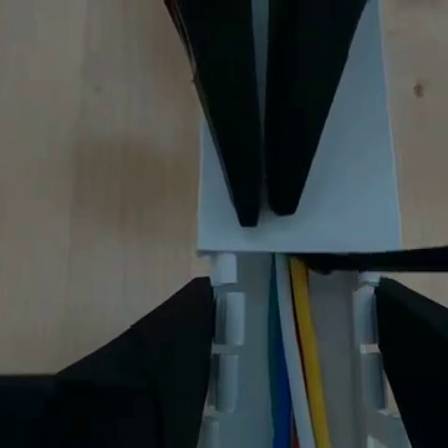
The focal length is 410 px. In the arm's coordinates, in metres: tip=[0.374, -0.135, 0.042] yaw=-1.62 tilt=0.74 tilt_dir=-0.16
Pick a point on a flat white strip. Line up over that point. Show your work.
Flat white strip: at (330, 187)
Going straight down, the gripper lands at: (281, 304)
Error right in the image ≈ 0.006 m
Error up in the image ≈ 0.021 m
Image right, in the arm's axes = (cos(yaw), sin(yaw)) = (cos(-1.62), sin(-1.62)) = (-0.049, -0.999)
Image up, in the arm's axes = (-sin(yaw), cos(yaw)) = (0.999, -0.049)
Move = error right · image right + error up · image up = 0.006 · (-0.049, -0.999) + 0.021 · (0.999, -0.049) = (0.021, -0.007) m
New position = tip + move = (0.374, -0.135) + (0.021, -0.007) = (0.395, -0.142) m
Distance to move = √(0.021² + (-0.007)²) = 0.022 m
Lined up before moving (within 0.02 m)? 0.022 ≥ 0.02, so no
